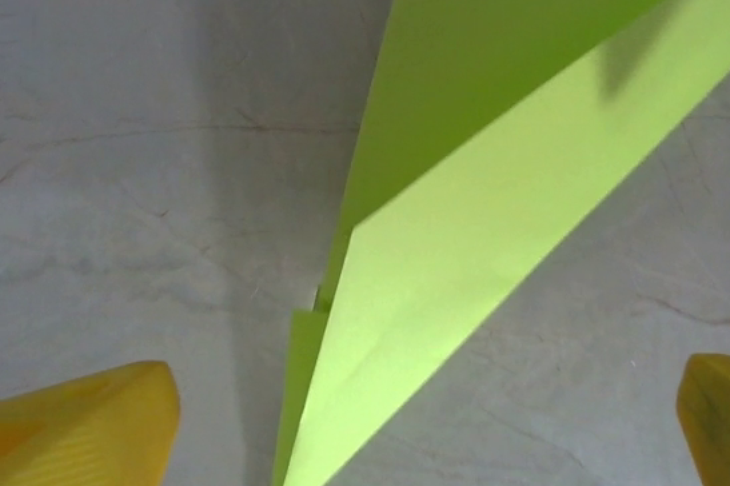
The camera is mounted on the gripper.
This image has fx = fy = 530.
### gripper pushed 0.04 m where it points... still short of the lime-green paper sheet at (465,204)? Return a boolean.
False

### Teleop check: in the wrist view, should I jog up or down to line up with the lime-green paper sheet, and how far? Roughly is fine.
Up 0.03 m

